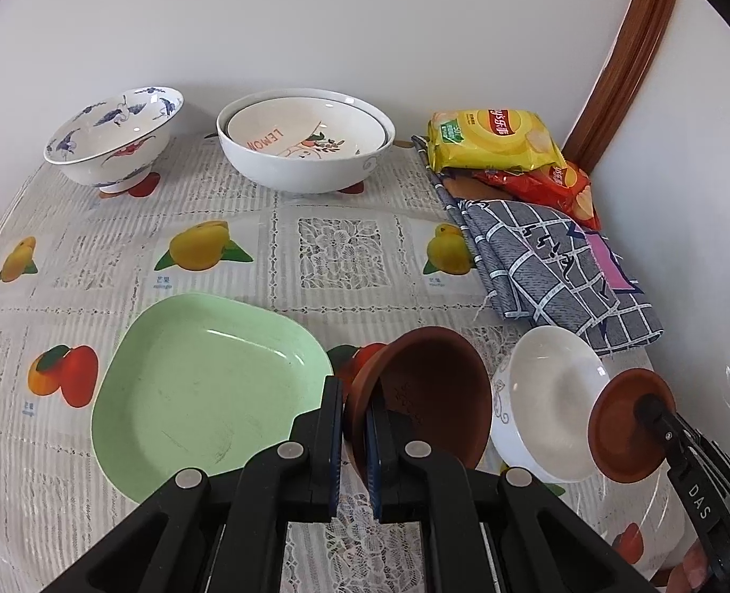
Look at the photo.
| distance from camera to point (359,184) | 0.370 m |
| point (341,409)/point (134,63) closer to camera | point (341,409) |
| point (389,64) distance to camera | 0.378 m |
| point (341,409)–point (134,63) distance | 0.494 m |
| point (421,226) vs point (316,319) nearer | point (316,319) |
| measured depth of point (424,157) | 0.433 m |
